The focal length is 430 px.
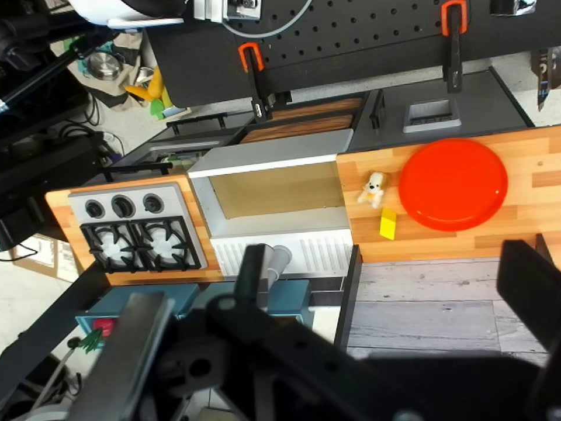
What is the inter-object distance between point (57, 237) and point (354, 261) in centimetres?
140.8

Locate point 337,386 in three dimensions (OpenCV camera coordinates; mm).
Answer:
(11, 32, 78)

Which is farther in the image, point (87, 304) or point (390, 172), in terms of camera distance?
point (87, 304)

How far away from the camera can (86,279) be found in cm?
116.3

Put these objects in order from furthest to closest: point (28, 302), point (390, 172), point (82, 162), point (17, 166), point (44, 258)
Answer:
point (28, 302)
point (44, 258)
point (82, 162)
point (17, 166)
point (390, 172)

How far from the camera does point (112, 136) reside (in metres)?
1.730

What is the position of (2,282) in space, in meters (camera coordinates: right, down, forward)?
(-1.397, 0.361, 2.275)

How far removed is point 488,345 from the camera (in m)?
0.612

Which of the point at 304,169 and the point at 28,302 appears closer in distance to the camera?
the point at 304,169

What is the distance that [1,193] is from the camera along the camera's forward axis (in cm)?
148.2

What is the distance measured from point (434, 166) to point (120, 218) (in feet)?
2.418

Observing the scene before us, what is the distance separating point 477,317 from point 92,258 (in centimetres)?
95.4

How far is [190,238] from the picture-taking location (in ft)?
3.390

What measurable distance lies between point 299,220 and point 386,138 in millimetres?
281

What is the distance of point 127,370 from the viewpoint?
3.57 inches

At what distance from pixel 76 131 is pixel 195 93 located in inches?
49.98

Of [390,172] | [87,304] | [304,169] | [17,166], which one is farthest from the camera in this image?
[17,166]

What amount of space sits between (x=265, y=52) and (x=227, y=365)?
57.1 centimetres

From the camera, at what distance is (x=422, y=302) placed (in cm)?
71.8

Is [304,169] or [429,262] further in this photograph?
[304,169]

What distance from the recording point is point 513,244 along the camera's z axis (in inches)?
5.85

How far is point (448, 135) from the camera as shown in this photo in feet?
2.464

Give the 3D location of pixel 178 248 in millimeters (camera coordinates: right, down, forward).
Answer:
(-244, 91, 1056)
